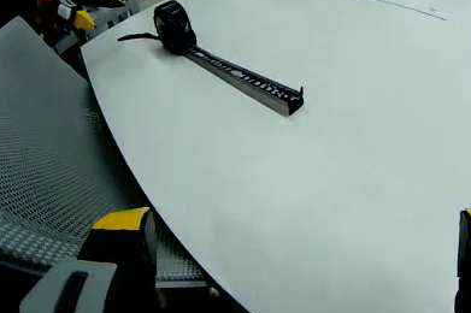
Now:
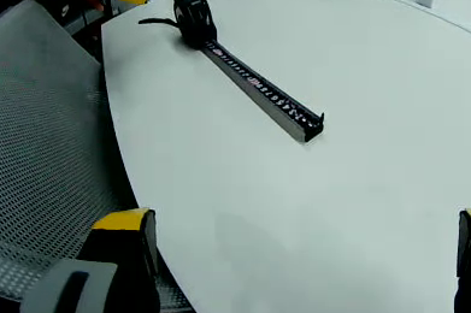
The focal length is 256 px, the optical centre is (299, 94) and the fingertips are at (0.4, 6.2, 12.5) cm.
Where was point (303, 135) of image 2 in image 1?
[287, 109]
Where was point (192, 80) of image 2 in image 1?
[177, 82]
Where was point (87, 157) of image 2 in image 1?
[88, 158]
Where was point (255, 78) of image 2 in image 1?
[237, 70]
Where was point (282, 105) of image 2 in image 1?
[265, 87]
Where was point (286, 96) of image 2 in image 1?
[267, 81]
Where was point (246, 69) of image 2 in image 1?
[227, 64]
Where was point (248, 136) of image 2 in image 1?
[238, 118]
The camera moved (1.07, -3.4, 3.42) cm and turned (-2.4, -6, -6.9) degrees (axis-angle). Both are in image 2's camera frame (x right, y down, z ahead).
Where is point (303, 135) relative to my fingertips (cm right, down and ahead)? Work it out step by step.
Same point in image 1: (287, 109)
Lens distortion: small
Corrected for the turn = (287, 109) rotated by (2.4, 6, 6.9) degrees = (313, 98)
Parallax in y = 98 - 135 = -37 px
Pixels from centre = 98 - 94 = 4 px
Depth = (focal length * move down - pixels from centre * move ahead) / parallax = (256 * (-3.4) - 4 * 3.42) / (-37) = (-870.4 - 13.68) / (-37) = -884.08 / (-37) = 23.9 cm
Right of the camera = (x - centre x) * depth / focal length = (303 - 299) * 23.9 / 256 = 0.4 cm
Down from the camera = (y - centre y) * depth / focal length = (135 - 94) * 23.9 / 256 = 3.8 cm
Offset = (right, down, depth) - fingertips = (0.4, 3.8, 23.9) - (0.4, 6.2, 12.5) = (0.0, -2.4, 11.4) cm
Between the fingers? no
